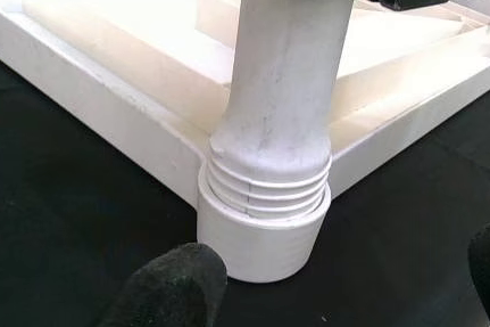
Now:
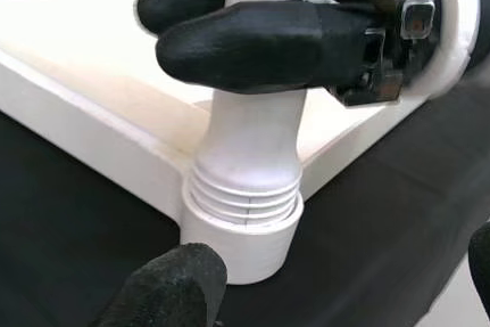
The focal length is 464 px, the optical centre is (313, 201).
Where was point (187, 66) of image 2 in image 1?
moved
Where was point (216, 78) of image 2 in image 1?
moved
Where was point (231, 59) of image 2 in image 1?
moved
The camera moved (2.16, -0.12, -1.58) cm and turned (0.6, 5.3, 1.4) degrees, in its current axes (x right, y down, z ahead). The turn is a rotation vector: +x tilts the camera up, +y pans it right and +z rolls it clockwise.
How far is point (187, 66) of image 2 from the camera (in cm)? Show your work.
Same point in image 1: it moved, so can't triangulate
Depth ≈ 12.8 cm
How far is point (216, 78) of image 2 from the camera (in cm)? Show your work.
Same point in image 1: it moved, so can't triangulate
Depth ≈ 13.3 cm
